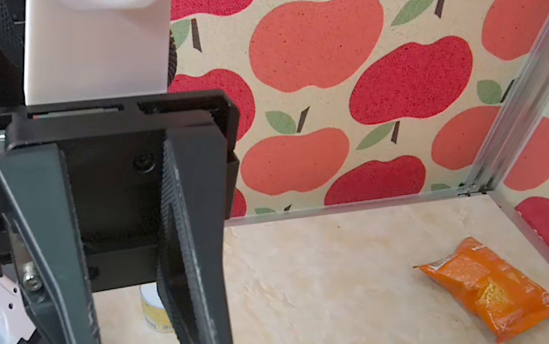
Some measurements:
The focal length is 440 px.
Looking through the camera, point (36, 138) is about 4.9 in away.
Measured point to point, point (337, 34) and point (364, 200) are 13.5 in apart.
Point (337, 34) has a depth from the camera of 27.4 in.
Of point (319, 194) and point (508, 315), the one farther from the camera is point (319, 194).
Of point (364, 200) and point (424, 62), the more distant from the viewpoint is point (364, 200).
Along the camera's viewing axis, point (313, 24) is 26.6 in out.
